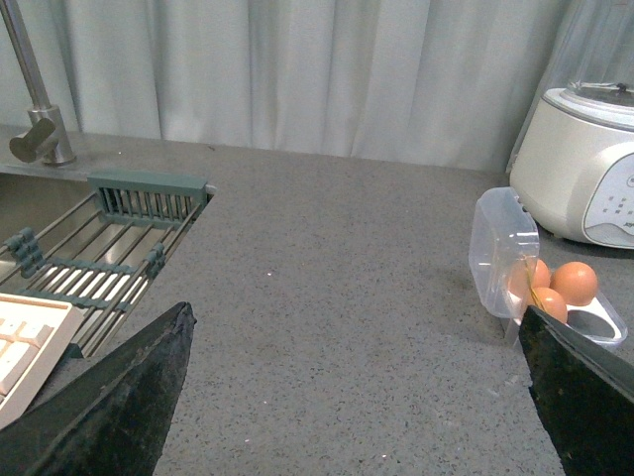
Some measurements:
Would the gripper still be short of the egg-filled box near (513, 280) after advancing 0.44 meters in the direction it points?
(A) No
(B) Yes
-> A
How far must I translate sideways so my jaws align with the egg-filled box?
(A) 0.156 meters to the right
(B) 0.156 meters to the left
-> A
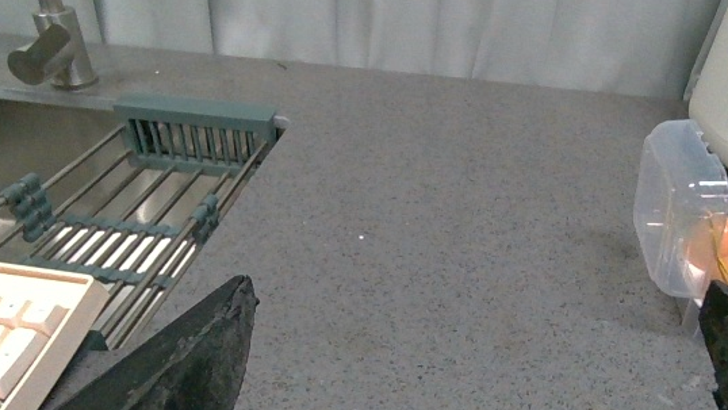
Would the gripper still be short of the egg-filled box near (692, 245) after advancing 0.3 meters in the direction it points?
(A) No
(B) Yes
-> A
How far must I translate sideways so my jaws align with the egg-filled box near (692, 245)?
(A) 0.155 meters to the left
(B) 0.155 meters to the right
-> B
